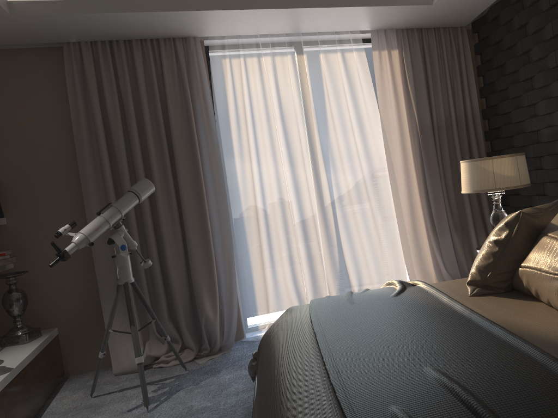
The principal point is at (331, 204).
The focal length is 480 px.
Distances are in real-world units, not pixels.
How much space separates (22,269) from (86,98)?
1366 mm

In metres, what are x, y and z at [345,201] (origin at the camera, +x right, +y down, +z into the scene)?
(0.12, -0.02, 4.21)

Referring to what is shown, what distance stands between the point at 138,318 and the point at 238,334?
32.4 inches

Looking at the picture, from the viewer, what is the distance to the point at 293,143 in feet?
13.3

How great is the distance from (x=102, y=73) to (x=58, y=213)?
1110 mm

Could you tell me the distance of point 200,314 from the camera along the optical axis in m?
3.64

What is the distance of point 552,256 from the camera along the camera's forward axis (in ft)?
5.83

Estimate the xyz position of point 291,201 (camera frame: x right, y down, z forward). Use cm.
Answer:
(-34, -3, 414)

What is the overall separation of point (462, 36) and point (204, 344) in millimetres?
3602

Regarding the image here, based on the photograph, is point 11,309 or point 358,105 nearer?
point 11,309

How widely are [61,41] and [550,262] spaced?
3.60 meters

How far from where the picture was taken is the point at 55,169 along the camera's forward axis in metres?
3.63

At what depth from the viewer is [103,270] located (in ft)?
11.9

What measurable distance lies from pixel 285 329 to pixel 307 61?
8.73 feet

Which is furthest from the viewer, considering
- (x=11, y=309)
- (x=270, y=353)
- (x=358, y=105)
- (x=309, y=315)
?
(x=358, y=105)

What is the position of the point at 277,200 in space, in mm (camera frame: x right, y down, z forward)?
(-462, -36, 4056)

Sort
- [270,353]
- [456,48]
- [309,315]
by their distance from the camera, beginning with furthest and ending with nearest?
[456,48], [309,315], [270,353]

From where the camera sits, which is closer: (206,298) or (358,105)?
(206,298)

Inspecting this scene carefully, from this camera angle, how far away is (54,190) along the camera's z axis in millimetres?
3633

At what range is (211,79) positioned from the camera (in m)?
3.89

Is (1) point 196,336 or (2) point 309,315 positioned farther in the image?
(1) point 196,336

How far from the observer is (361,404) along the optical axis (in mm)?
1263

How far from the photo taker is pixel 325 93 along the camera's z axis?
4136 millimetres
